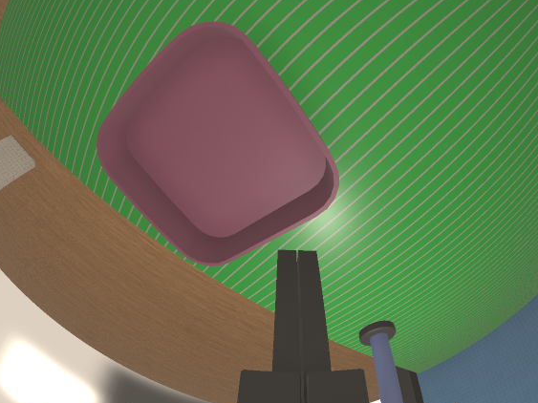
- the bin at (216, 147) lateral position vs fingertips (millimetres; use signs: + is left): +91
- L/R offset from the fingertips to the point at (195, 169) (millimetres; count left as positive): +123
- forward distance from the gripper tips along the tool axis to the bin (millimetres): 166
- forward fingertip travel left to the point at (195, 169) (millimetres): 166
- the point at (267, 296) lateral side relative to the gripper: left
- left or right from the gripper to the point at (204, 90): left
